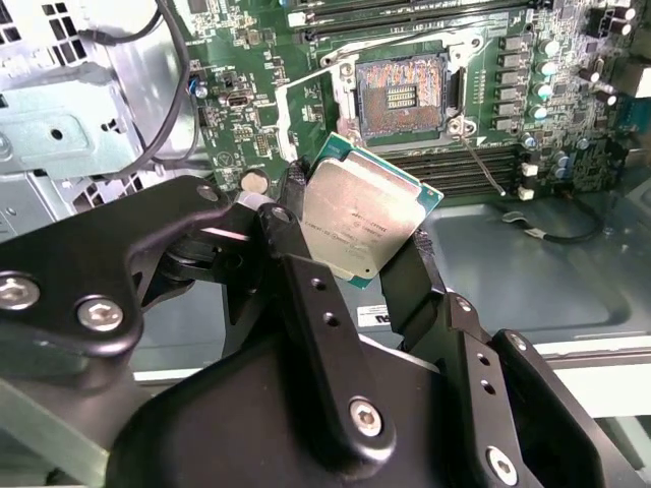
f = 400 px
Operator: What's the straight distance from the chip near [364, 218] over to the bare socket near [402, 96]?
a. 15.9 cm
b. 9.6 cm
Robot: a.
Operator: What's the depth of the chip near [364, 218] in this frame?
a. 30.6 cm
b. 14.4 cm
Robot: b.
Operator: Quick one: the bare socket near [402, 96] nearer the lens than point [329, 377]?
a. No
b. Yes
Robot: a.
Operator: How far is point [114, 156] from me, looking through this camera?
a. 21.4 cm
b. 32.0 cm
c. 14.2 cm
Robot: a.
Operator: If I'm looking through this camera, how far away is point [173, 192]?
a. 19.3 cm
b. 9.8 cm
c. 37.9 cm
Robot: b.
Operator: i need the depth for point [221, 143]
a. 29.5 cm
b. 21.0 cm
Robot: a.
